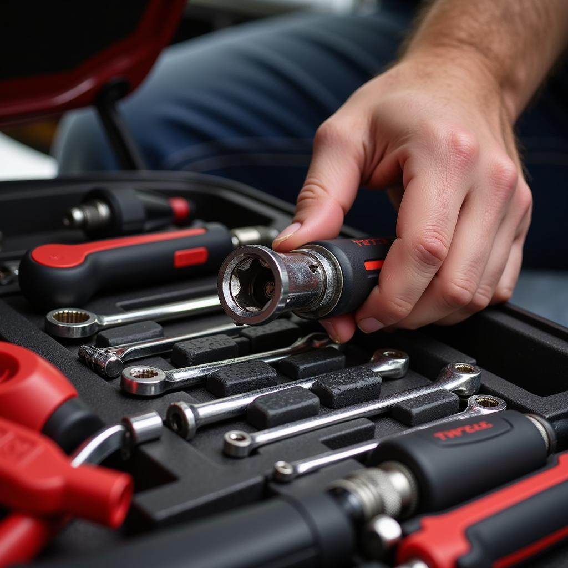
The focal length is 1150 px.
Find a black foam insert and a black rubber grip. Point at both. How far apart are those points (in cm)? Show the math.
Black foam insert: pixel (282, 407), depth: about 49.8 cm
Black rubber grip: pixel (120, 264), depth: about 61.6 cm
Offset across the image: about 10.8 cm
Depth offset = 61.6 - 49.8 = 11.8 cm
Distance = sqrt(offset across the image^2 + depth offset^2) = sqrt(10.8^2 + 11.8^2) = 16.0 cm
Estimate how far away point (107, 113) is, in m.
0.83
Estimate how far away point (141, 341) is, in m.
0.56
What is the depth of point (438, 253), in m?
0.56
